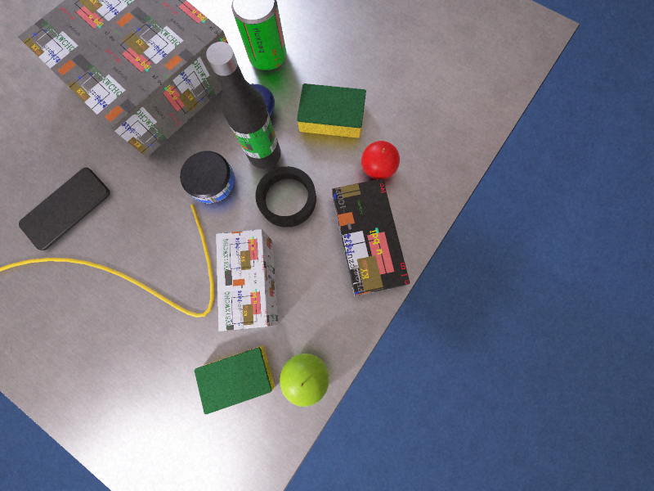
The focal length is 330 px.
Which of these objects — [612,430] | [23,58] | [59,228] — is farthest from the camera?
[612,430]

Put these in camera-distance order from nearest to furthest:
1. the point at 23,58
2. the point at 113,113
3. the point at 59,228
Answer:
the point at 113,113 < the point at 59,228 < the point at 23,58

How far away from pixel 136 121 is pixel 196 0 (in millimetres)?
331

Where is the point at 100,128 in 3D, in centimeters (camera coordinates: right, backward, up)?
(-42.1, -61.0, 21.8)

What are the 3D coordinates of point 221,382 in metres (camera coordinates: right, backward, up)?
(-0.155, -0.483, -0.202)

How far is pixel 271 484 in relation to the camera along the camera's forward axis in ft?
1.576

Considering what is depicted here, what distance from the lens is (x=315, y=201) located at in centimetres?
56.4

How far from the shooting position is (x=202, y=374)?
486 millimetres

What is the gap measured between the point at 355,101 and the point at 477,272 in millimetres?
1110

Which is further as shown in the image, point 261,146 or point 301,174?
point 301,174

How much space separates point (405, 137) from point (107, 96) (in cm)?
49.1

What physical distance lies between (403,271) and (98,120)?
619 millimetres

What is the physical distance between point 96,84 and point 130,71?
0.056 m

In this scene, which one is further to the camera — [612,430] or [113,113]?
[612,430]

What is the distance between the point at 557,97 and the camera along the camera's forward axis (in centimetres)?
158.3

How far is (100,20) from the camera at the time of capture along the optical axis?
54.1cm

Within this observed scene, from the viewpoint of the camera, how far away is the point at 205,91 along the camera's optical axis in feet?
1.935

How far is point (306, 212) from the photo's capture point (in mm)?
540

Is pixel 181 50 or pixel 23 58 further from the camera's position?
pixel 23 58

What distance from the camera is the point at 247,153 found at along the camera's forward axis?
1.768 feet

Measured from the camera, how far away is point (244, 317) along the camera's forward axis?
1.473 ft

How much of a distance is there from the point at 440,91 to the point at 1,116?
82.7 cm

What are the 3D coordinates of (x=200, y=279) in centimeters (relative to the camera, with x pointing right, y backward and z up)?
(-21.0, -54.6, -5.7)
